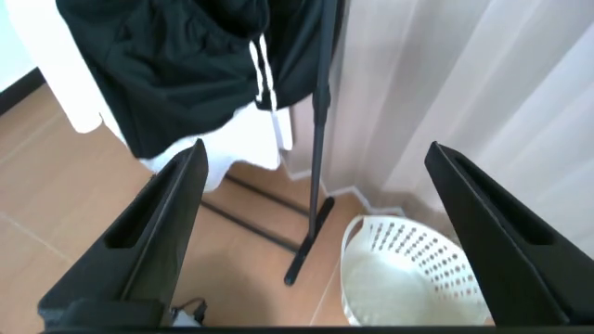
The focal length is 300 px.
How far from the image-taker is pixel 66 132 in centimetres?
158.3

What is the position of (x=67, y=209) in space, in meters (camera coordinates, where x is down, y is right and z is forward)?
(0.188, -1.027, 1.333)

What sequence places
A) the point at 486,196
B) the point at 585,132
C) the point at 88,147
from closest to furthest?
the point at 486,196 < the point at 585,132 < the point at 88,147

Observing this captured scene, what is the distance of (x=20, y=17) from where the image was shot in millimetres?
452

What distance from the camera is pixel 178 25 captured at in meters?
0.441

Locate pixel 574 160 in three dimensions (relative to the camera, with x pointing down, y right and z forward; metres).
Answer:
(-0.016, 0.649, 0.681)

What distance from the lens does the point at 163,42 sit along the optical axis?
0.453m

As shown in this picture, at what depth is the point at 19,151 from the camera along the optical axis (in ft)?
4.955

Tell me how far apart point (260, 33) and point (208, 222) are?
1.001 metres

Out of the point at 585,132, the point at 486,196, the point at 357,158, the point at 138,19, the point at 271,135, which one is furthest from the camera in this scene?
the point at 357,158

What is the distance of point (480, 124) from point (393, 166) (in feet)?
1.019

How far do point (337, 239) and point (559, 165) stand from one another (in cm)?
77.8

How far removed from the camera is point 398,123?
870mm

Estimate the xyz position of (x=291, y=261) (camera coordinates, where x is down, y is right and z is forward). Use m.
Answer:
(0.378, -0.011, 1.207)

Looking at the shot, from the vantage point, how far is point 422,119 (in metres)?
0.783

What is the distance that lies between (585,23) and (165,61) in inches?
26.44

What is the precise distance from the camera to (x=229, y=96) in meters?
0.566

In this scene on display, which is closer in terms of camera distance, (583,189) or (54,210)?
(583,189)

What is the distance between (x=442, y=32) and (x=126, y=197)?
4.528 ft

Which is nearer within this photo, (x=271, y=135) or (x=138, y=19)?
(x=138, y=19)

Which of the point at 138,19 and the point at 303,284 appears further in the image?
the point at 303,284

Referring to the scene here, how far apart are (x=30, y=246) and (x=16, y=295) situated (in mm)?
196

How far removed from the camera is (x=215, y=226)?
128.3 centimetres
